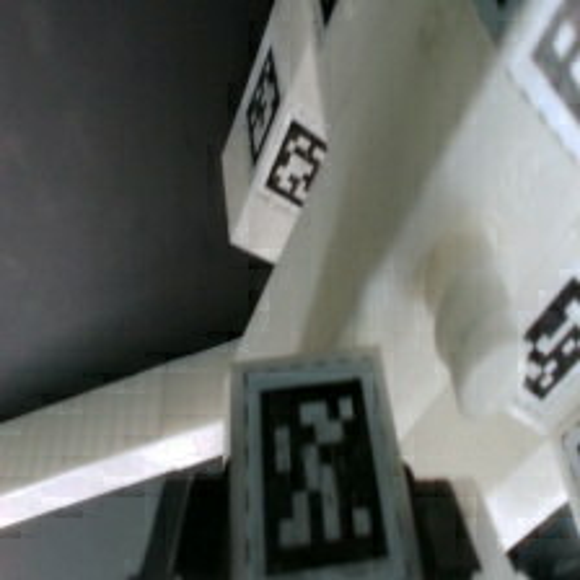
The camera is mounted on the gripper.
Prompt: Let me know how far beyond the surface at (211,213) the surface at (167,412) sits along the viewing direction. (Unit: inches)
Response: The range offset of the surface at (167,412) beyond the surface at (211,213) is 1.4 inches.

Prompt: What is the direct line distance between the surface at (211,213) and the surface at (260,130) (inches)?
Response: A straight line from the surface at (211,213) to the surface at (260,130) would be 2.4 inches long.

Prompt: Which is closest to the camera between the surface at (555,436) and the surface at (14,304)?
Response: Checking the surface at (555,436) against the surface at (14,304), the one with less depth is the surface at (555,436).

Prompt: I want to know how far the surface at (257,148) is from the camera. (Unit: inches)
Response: The z-distance from the camera to the surface at (257,148) is 6.0 inches.

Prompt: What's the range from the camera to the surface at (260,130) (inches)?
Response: The z-distance from the camera to the surface at (260,130) is 6.0 inches.

